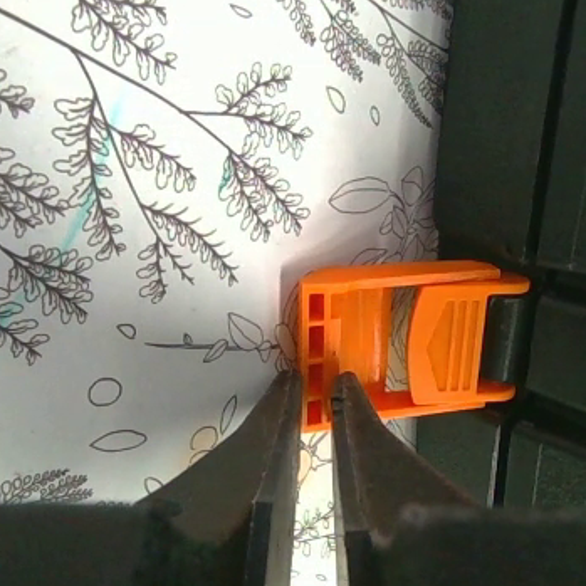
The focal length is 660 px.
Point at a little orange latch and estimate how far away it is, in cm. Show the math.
Position in the image: (345, 303)
Edges: (297, 351), (483, 339)
Span in the image = √((483 − 297)² + (351 − 339)²) = 186 px
Physical span ≈ 4.3 cm
Depth = focal length × physical span / span in the image = 660 × 4.3 / 186 = 15.3 cm
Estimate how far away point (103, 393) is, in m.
0.12
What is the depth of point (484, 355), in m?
0.16
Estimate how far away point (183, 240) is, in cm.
12.0
